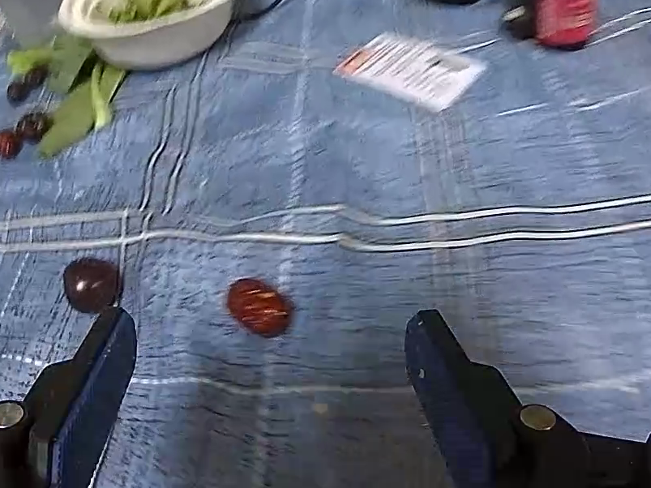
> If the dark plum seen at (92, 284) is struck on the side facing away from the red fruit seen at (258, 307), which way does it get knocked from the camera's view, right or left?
right
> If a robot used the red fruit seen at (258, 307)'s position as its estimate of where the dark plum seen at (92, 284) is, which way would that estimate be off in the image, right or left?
right
